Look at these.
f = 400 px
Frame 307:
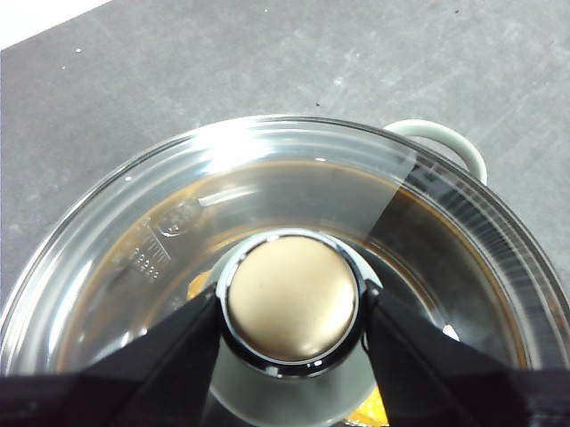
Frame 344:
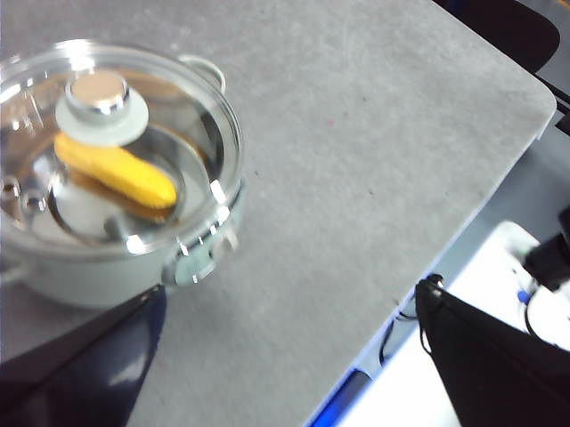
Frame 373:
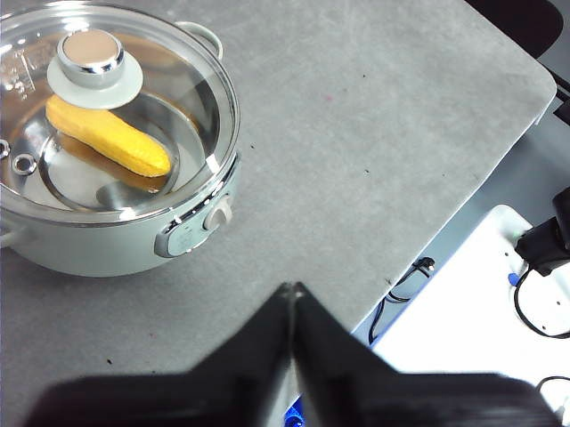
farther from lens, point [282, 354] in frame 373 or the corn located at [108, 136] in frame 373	corn located at [108, 136] in frame 373
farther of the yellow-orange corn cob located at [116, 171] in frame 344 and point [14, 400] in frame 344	yellow-orange corn cob located at [116, 171] in frame 344
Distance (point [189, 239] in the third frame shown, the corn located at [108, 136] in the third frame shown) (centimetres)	13.0
